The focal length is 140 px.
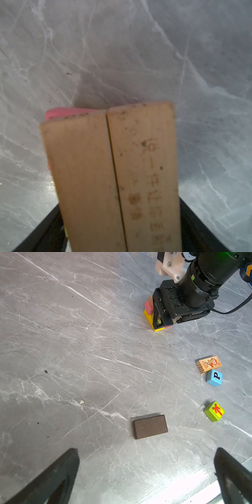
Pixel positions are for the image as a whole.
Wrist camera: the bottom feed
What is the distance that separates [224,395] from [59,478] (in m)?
0.354

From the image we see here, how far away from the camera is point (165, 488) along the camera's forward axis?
231 mm

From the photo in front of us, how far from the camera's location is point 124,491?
0.225 metres

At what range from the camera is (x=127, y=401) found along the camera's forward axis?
277mm

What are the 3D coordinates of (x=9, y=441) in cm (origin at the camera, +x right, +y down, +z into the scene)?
(-16.5, 8.6, 23.5)

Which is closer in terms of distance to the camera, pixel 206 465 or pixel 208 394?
pixel 206 465

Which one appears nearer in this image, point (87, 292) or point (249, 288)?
point (87, 292)

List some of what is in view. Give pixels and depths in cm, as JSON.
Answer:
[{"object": "wood block tower", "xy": [149, 318], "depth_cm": 35.1}, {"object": "printed tan block", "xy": [208, 364], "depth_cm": 31.9}, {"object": "dark brown block", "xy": [150, 426], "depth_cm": 25.0}]

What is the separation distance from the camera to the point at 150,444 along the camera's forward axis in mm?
253

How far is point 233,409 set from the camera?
29.9 cm

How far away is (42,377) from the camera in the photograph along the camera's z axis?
0.274 metres

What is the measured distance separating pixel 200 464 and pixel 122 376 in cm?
21.7

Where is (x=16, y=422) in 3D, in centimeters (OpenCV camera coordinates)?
(-16.3, 6.3, 24.5)

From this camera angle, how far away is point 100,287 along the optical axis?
37.8 cm

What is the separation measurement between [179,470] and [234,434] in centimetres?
15.0

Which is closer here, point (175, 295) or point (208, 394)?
point (175, 295)

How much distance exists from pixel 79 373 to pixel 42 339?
3.83 inches

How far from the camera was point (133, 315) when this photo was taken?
0.358 meters
